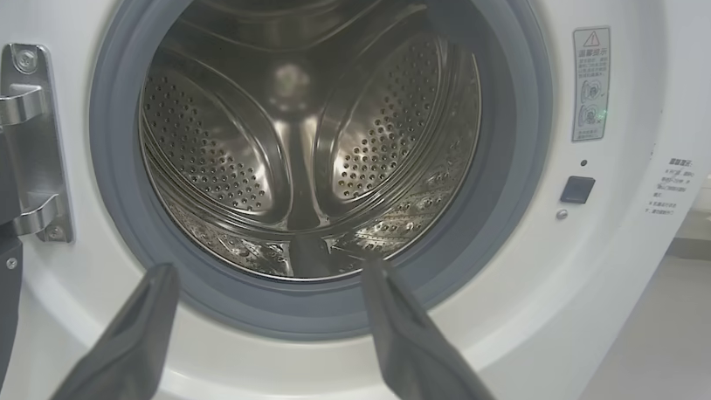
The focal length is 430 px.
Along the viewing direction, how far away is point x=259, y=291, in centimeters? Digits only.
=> 39.5
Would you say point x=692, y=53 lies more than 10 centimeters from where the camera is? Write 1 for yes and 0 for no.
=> 1
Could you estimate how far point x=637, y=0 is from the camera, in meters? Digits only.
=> 0.317
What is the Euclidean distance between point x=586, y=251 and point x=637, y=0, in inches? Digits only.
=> 7.7
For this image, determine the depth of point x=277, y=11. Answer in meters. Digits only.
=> 0.583
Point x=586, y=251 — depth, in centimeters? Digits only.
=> 40.1
